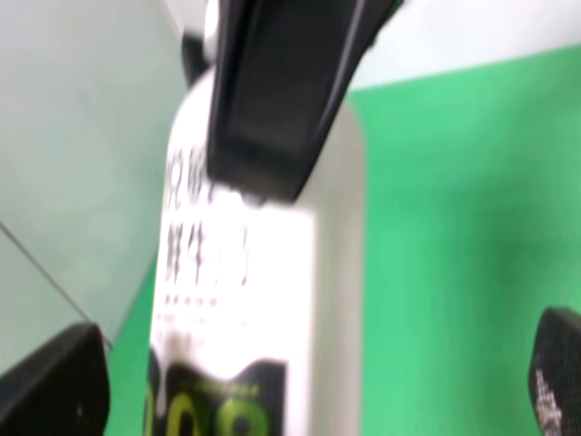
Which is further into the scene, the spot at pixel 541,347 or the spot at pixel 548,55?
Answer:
spot at pixel 548,55
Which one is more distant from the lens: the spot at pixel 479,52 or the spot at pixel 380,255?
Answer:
spot at pixel 479,52
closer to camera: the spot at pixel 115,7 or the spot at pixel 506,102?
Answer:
spot at pixel 506,102
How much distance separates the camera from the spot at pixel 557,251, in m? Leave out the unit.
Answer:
0.407
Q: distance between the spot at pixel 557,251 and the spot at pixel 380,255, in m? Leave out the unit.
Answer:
0.126
